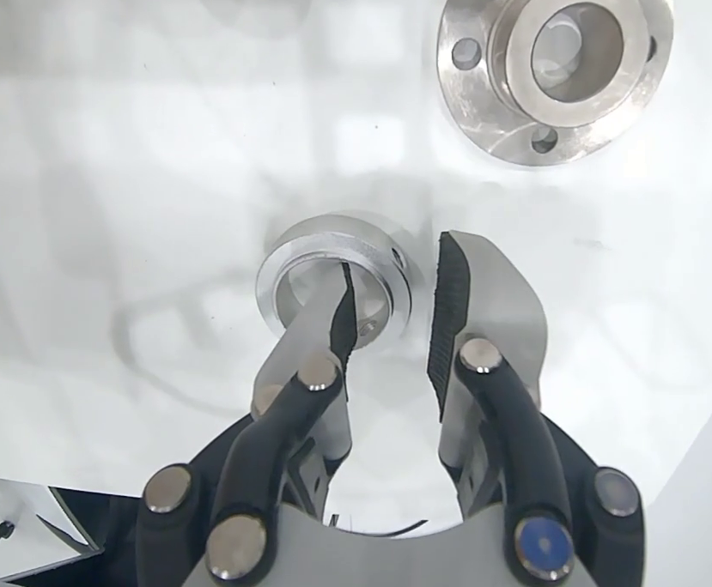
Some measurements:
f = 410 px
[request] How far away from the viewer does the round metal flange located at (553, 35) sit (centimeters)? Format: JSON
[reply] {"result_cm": 8.9}
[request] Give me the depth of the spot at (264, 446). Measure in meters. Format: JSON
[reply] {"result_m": 0.077}
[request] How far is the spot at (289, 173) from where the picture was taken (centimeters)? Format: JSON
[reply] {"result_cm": 13.0}
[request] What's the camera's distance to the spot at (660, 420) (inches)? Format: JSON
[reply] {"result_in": 6.6}
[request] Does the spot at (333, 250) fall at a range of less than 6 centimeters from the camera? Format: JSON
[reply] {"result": false}
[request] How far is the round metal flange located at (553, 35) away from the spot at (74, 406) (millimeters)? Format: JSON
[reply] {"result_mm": 243}
